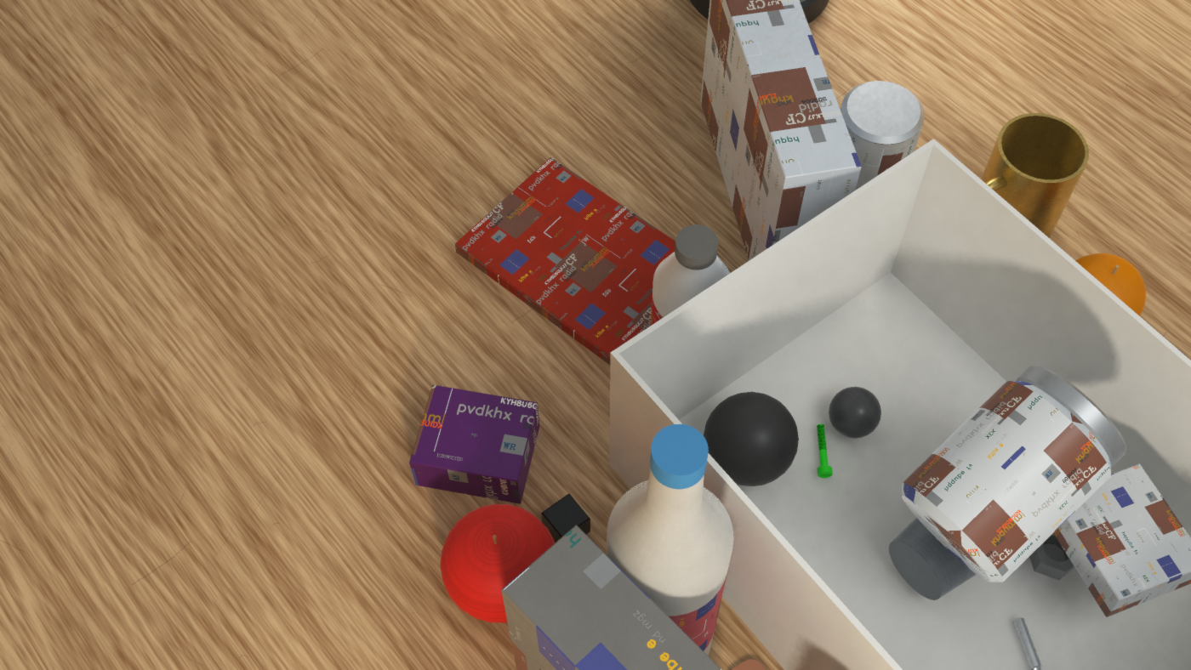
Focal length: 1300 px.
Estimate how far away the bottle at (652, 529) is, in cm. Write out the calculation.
Physical size ≈ 7.4 cm
Edge pixels: (608, 520), (732, 547)
Apparent size = √((732 - 608)² + (547 - 520)²) = 127 px
Distance = focal length × physical size / apparent size = 1300 × 7.4 / 127 = 75.7 cm
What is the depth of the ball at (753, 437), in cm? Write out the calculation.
Physical size ≈ 6.9 cm
Edge pixels: (721, 401), (784, 472)
Apparent size = √((784 - 721)² + (472 - 401)²) = 95 px
Distance = focal length × physical size / apparent size = 1300 × 6.9 / 95 = 94.4 cm
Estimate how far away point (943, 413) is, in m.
1.027
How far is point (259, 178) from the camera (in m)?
1.157
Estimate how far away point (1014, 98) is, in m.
1.201
